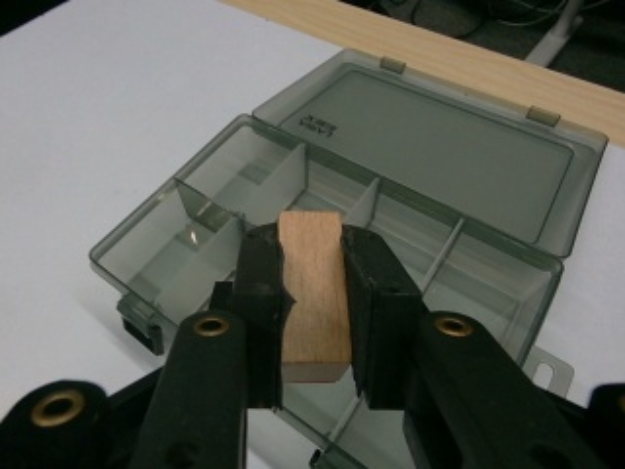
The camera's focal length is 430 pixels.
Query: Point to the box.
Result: 405,231
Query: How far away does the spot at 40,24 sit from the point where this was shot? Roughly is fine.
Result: 16 inches.
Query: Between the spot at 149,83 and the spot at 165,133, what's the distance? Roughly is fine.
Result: 3 inches.
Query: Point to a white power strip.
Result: Not visible.
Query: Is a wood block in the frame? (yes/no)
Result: Yes.
